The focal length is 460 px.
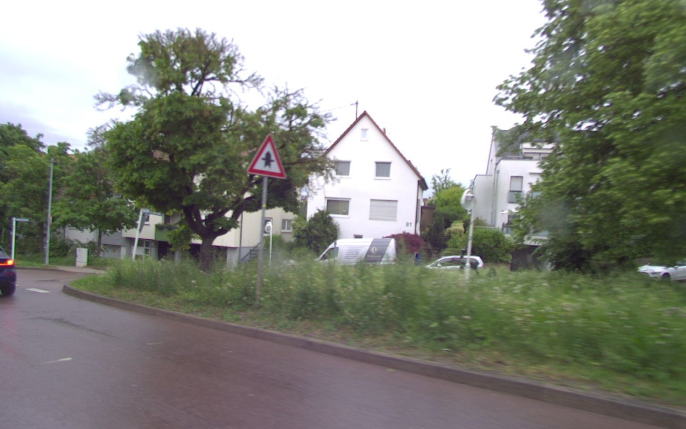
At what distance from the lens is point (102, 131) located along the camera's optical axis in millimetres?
12502

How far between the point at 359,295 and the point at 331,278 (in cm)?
51

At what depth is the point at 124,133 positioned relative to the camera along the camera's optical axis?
411 inches

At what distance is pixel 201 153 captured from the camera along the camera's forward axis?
9.60 meters

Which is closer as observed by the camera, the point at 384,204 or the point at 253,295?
the point at 253,295

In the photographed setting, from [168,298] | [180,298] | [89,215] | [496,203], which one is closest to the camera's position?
[180,298]

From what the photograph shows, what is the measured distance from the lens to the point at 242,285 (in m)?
9.19

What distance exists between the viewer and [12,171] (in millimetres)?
37347

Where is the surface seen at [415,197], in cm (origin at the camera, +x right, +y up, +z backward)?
(515, 113, -3285)

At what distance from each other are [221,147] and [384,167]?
24.8m

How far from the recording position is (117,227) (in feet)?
108

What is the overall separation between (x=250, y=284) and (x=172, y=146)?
4.67 meters

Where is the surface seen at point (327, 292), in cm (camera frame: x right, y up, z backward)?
(-23, -117, -705)

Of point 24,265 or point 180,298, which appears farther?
point 24,265

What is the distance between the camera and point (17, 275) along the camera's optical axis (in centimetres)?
1056

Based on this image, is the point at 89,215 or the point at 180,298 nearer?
the point at 180,298

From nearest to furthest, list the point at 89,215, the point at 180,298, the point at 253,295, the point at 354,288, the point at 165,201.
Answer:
the point at 354,288
the point at 253,295
the point at 180,298
the point at 165,201
the point at 89,215

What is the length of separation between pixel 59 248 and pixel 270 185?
25.7 m

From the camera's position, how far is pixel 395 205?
3322cm

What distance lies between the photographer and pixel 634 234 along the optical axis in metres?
17.8

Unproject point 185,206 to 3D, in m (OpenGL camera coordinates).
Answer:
(-4.10, 0.21, -11.74)

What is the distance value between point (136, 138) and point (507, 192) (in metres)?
34.5

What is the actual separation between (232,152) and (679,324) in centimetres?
771
